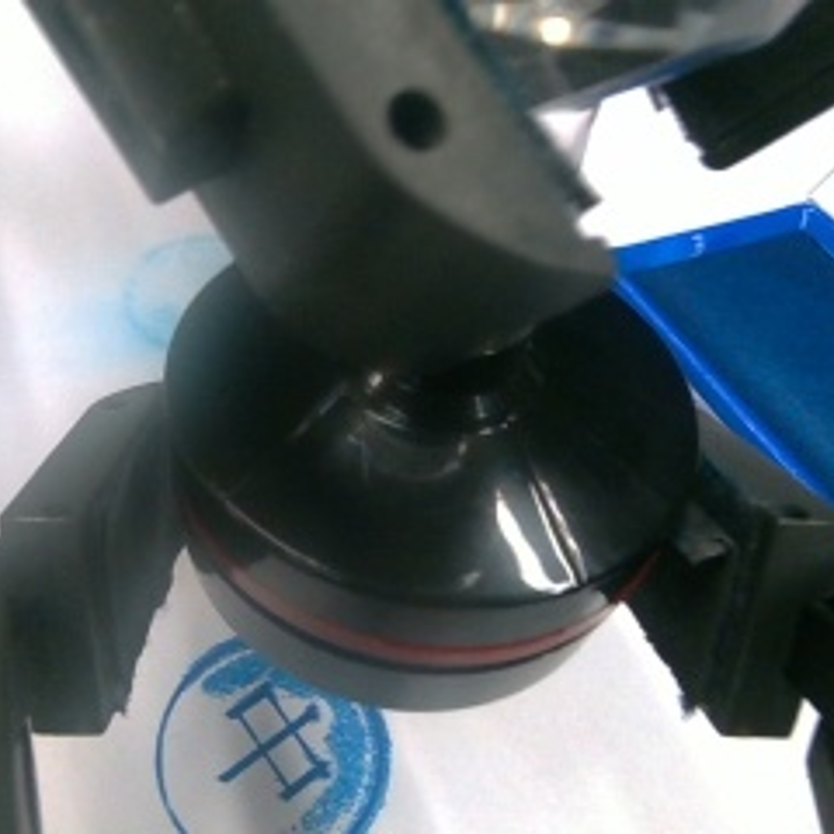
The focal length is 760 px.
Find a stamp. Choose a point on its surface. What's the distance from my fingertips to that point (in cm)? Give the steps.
Where the fingertips would meet: at (385, 460), depth ≈ 11.2 cm
Stamp: at (272, 755), depth ≈ 13.2 cm
Ahead = object depth − fingertip depth = 13.2 − 11.2 = 2.0 cm
Right of the fingertips ≈ -1.8 cm
Down from the fingertips ≈ 5.3 cm
Straight-line distance = √(ahead² + right² + down²) = √(2.0² + (-1.8)² + 5.3²) = 5.9 cm
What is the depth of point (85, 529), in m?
0.068
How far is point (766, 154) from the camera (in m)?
0.269
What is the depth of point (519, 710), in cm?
14.2
